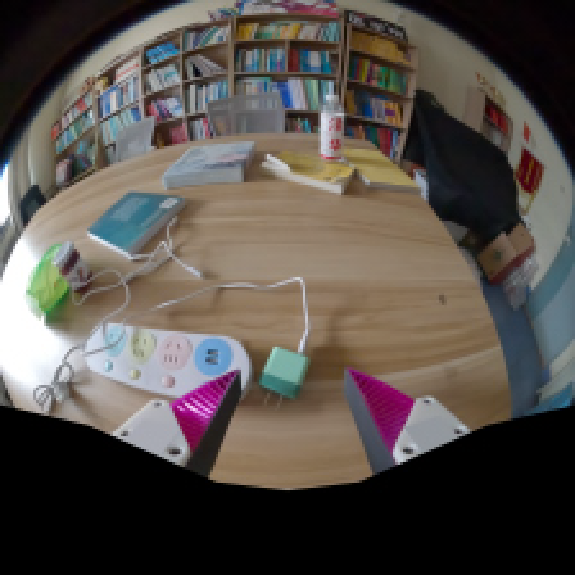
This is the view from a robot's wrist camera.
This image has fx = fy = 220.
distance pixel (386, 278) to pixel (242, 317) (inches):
8
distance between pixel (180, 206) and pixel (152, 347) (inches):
12
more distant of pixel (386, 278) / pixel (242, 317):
pixel (386, 278)
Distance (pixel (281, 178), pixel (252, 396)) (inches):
18
